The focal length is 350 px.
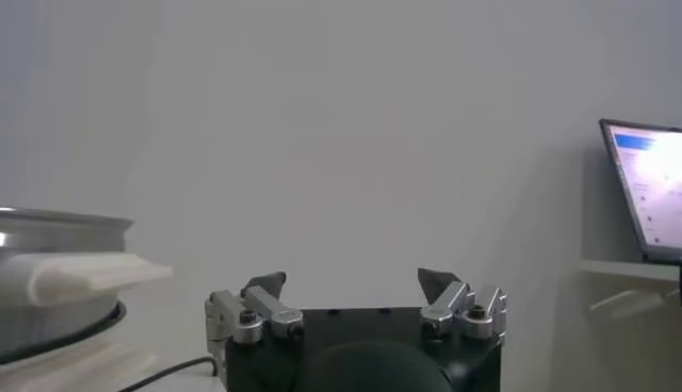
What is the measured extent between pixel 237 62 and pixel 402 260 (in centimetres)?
43.1

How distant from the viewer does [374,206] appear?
59.3cm

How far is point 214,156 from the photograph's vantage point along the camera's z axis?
56.6 centimetres

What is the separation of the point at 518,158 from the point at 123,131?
2.209 ft

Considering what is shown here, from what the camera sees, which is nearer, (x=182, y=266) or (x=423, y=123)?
(x=182, y=266)

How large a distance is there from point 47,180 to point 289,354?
58.9cm

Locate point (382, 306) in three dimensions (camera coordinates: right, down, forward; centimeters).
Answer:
(6.3, 16.9, 57.2)

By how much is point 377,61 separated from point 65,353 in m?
0.58

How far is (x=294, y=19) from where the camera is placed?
1.995 feet

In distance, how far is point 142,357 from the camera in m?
0.23

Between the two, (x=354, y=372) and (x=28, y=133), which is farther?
(x=28, y=133)

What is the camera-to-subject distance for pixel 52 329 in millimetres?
189

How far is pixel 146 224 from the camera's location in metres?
0.54

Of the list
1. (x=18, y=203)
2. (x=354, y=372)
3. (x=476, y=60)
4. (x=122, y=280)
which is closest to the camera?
(x=354, y=372)

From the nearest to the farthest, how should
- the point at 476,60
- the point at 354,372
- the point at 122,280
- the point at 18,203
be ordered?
the point at 354,372 < the point at 122,280 < the point at 18,203 < the point at 476,60

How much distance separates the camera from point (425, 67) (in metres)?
0.64

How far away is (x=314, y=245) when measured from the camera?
0.57m

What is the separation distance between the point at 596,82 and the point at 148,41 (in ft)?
2.69

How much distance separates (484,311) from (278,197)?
457 millimetres

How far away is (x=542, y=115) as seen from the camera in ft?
2.16

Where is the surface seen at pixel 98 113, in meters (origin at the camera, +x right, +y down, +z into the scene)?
(-0.383, -0.139, 0.544)

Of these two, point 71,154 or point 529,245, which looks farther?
point 529,245

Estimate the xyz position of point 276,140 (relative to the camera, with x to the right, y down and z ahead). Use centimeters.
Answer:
(-11.1, -10.3, 58.3)
